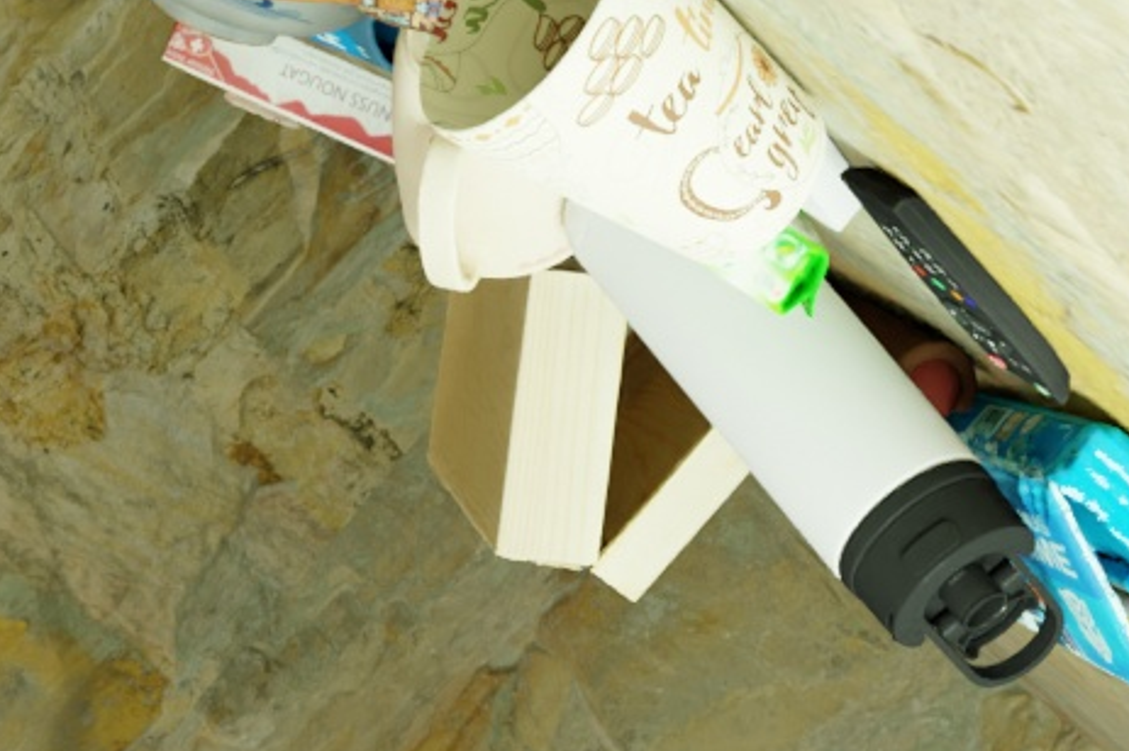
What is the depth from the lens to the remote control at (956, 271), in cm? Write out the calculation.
Edge pixels: (858, 165), (1061, 404)
True size across the line of sight ≈ 9.9 cm
Apparent size = √((1061 - 858)² + (404 - 165)²) = 314 px
Focal length ≈ 2240 px
Distance from the camera = focal length · true size / apparent size = 2240 · 9.9 / 314 = 70.6 cm
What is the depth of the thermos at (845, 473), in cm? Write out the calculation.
Edge pixels: (594, 212), (983, 683)
True size across the line of sight ≈ 22.7 cm
Apparent size = √((983 - 594)² + (683 - 212)²) = 611 px
Distance from the camera = focal length · true size / apparent size = 2240 · 22.7 / 611 = 83.2 cm
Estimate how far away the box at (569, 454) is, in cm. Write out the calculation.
Edge pixels: (446, 298), (665, 570)
True size across the line of sight ≈ 16.4 cm
Apparent size = √((665 - 446)² + (570 - 298)²) = 349 px
Distance from the camera = focal length · true size / apparent size = 2240 · 16.4 / 349 = 105.3 cm
